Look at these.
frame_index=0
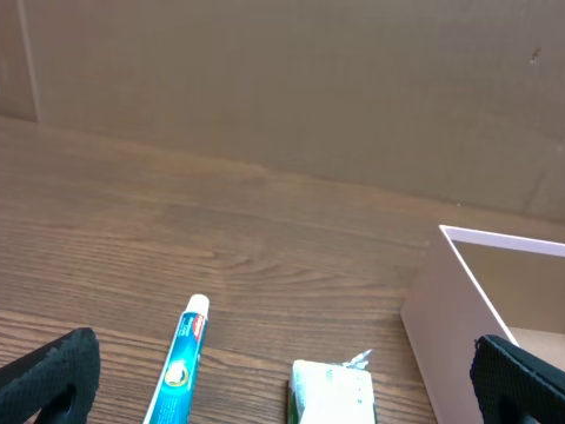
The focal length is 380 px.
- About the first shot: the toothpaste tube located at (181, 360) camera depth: 26.2 cm
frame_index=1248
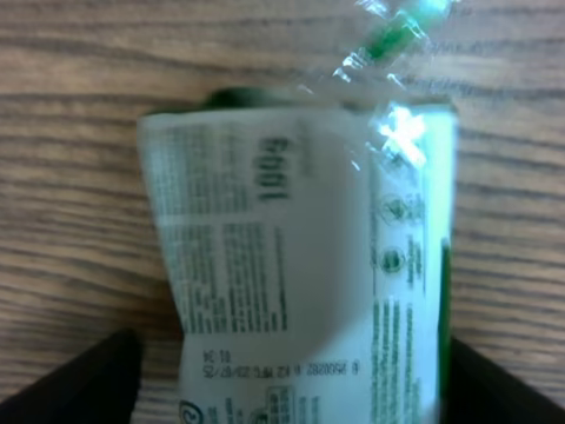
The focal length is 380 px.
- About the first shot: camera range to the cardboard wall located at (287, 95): 56.3 cm
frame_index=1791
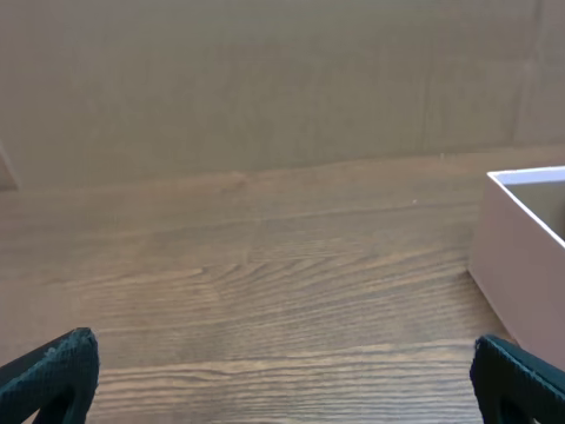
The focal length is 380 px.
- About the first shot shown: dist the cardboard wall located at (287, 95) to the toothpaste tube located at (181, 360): 41.3 cm
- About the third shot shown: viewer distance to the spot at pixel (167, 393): 27.9 cm
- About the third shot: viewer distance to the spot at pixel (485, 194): 31.7 cm
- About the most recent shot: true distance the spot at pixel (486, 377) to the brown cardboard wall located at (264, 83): 52.1 cm
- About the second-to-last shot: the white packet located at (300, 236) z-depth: 6.5 cm
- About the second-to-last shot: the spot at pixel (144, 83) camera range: 9.2 cm
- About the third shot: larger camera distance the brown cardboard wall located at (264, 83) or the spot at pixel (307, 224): The brown cardboard wall located at (264, 83)
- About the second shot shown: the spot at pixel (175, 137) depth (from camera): 6.5 cm
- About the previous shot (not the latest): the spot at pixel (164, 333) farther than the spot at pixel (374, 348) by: 3.2 cm
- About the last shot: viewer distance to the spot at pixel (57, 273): 42.2 cm
